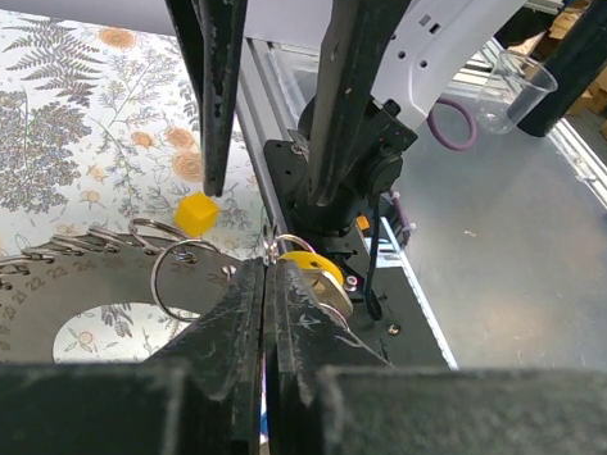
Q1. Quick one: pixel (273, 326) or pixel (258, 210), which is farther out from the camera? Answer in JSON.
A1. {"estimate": "pixel (258, 210)"}

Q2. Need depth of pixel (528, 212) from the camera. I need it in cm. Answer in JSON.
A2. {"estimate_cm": 69.0}

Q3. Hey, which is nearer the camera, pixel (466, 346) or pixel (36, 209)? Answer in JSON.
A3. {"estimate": "pixel (36, 209)"}

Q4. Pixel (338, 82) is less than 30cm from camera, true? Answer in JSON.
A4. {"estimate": true}

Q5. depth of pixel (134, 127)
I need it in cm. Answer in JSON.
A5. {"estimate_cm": 53.5}

